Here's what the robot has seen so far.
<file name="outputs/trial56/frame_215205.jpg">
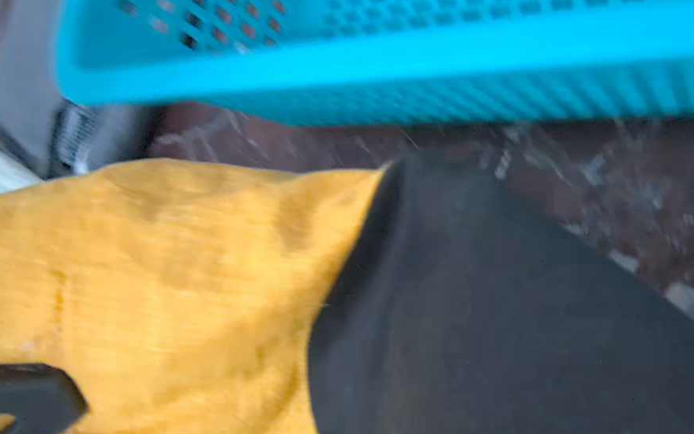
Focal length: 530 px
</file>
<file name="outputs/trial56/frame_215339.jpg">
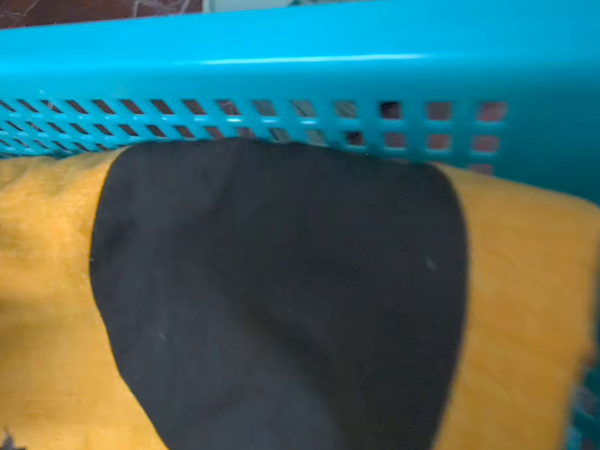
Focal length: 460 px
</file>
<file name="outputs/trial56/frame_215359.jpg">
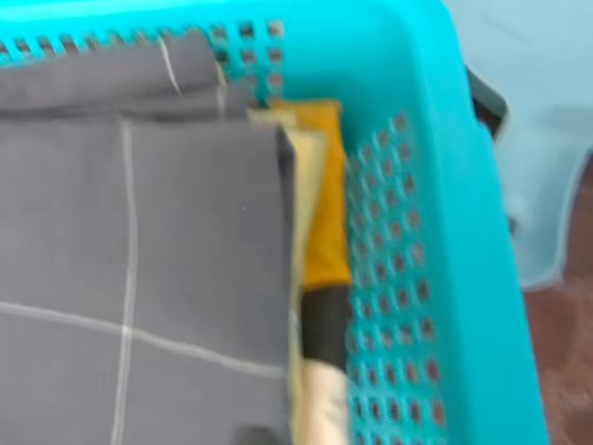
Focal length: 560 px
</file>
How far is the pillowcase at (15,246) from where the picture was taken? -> 223 millimetres.
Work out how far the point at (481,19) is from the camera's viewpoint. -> 324 millimetres.
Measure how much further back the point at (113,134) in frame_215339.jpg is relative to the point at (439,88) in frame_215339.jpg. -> 55 millimetres.
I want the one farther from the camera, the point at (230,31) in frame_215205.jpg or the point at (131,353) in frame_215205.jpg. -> The point at (230,31) in frame_215205.jpg.
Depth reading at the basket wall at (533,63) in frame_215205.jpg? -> 125 millimetres.
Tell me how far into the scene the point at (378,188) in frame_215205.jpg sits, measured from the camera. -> 152 millimetres.
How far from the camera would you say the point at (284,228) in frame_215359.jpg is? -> 228 millimetres.
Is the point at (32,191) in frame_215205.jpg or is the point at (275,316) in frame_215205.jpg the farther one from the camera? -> The point at (32,191) in frame_215205.jpg.
